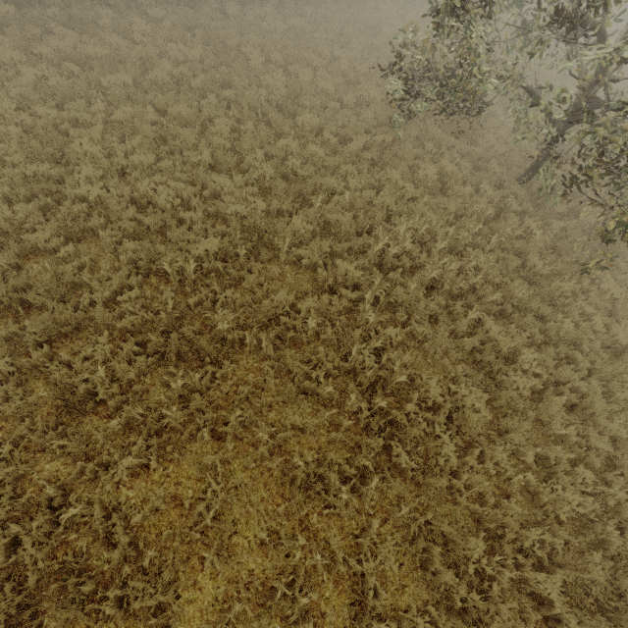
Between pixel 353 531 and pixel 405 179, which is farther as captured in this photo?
pixel 405 179

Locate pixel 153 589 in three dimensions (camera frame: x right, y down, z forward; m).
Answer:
(-1.98, 3.40, 3.88)

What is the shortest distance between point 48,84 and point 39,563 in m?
11.6

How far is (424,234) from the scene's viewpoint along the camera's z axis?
26.3 feet

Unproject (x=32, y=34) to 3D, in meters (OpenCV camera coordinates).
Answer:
(-9.52, -9.45, 10.63)

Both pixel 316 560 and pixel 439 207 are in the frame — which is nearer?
pixel 316 560

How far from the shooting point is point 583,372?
643cm

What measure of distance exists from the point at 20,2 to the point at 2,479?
16362mm

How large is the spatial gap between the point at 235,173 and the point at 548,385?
30.2 feet

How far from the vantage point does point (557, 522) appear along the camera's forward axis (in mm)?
5316

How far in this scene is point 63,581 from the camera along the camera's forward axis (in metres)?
3.91

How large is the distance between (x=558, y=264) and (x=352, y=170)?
6043 millimetres

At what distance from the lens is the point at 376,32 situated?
17.3 meters

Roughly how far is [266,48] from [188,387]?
47.8ft

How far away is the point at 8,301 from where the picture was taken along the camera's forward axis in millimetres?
5340

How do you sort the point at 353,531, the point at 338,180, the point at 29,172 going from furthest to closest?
the point at 338,180 > the point at 29,172 > the point at 353,531

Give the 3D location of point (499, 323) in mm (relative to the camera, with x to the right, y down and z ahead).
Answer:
(4226, 212, 7137)

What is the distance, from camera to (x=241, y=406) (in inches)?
214

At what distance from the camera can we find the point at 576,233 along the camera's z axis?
958 cm

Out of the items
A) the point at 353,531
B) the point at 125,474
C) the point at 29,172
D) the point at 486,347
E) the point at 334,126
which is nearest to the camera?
the point at 125,474

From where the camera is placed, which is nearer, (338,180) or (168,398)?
(168,398)

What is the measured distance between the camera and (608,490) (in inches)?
206

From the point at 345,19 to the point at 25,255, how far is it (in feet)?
62.2
